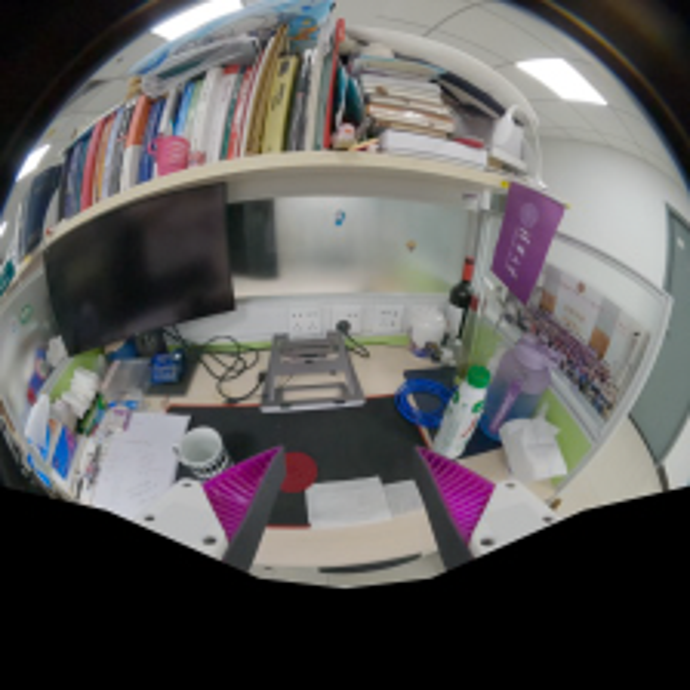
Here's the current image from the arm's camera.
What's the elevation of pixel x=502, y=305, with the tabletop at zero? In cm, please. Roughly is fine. Its height is 22 centimetres.
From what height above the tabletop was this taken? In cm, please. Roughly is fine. It's 44 centimetres up.
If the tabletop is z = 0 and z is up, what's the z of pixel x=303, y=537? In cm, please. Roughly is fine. Its height is 0 centimetres.
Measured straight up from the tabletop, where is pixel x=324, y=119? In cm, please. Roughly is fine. It's 59 centimetres up.
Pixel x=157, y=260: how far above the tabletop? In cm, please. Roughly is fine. Its height is 32 centimetres.
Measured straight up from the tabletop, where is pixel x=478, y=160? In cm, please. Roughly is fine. It's 55 centimetres up.
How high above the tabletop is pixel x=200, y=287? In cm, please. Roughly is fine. Its height is 23 centimetres.
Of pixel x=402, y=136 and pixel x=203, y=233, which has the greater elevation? Pixel x=402, y=136 is higher.
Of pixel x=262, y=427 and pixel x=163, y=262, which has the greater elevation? It's pixel x=163, y=262.
